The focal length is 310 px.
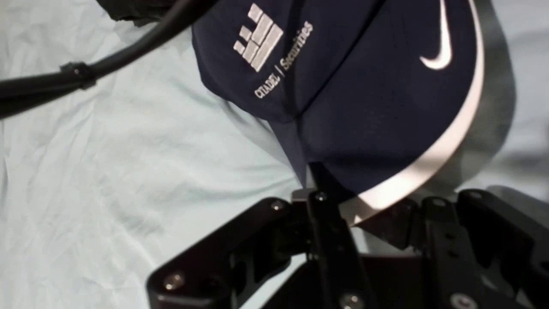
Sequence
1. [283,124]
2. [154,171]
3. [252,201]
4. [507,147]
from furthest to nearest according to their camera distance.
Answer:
[154,171], [252,201], [283,124], [507,147]

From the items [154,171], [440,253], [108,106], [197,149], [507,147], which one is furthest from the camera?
[108,106]

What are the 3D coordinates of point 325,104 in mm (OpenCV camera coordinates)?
(28, -29, 181)

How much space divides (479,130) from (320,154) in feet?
0.28

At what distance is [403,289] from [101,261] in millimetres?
430

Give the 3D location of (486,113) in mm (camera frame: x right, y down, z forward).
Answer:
(112, -22, 168)

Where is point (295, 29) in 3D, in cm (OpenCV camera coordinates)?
(1.1, -7.1, 17.7)

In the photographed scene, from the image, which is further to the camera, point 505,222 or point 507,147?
point 507,147

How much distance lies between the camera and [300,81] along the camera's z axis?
0.613 ft

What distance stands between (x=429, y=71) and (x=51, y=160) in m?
0.62

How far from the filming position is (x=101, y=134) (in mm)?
447

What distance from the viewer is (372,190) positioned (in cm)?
14.3

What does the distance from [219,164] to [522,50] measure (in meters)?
0.23

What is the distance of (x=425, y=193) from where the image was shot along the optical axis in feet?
0.60

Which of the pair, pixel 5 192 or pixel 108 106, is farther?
pixel 5 192

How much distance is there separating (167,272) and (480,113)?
0.17 m

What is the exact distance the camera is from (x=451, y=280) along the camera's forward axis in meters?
0.07

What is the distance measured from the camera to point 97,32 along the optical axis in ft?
1.60

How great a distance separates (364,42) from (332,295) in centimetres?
13.8

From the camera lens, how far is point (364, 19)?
165 millimetres

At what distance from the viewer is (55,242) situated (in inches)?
19.78

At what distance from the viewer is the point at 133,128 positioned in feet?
1.30
